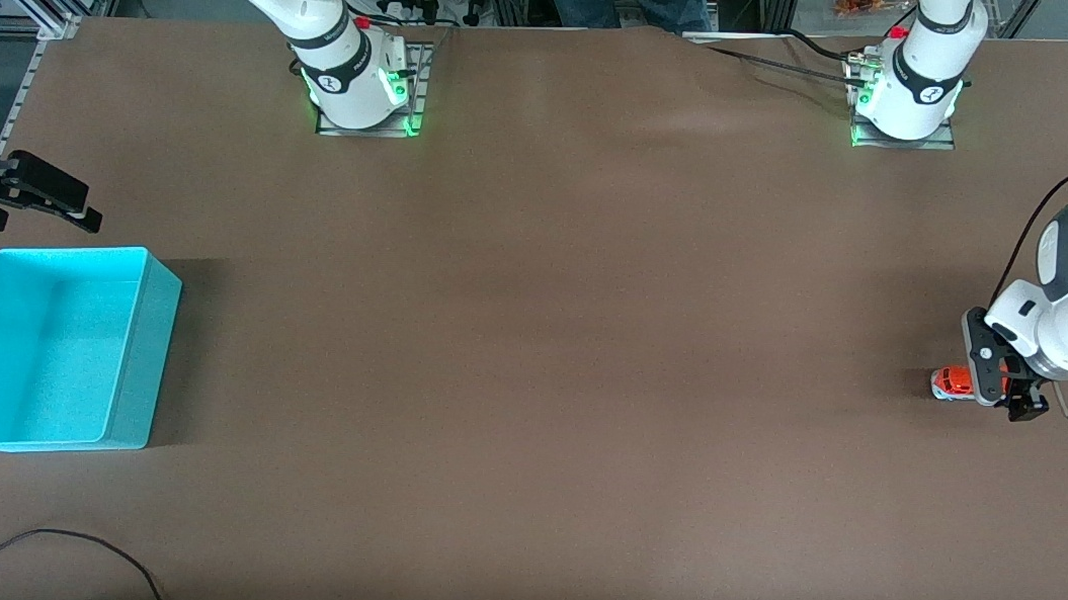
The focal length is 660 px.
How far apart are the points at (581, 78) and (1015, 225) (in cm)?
84.7
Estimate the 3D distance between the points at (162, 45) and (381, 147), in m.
0.525
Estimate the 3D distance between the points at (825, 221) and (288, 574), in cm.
105.9
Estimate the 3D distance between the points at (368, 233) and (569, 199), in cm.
36.4
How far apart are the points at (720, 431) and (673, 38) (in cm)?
76.7
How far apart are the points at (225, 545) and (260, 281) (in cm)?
44.6
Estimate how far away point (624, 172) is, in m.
1.214
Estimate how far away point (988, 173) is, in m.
1.215
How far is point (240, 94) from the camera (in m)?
1.286
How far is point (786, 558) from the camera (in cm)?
100.3
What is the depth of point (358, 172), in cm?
122.5
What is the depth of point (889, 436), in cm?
106.1
